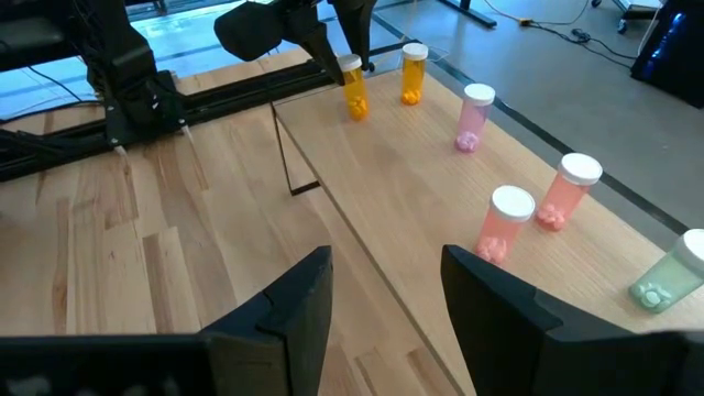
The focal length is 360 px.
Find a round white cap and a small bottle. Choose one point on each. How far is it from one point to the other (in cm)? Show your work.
Round white cap: pixel (512, 199), depth ~ 22.6 cm
Small bottle: pixel (480, 94), depth ~ 30.9 cm
Difference across the image ~ 9.2 cm
Depth difference = 30.9 - 22.6 = 8.3 cm
Distance = sqrt(difference across the image**2 + depth difference**2) = sqrt(9.2**2 + 8.3**2) = 12.4 cm
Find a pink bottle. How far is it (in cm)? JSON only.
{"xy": [580, 169], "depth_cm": 24.4}
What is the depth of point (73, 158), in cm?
56.9
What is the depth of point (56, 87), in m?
0.729
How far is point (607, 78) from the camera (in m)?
2.267
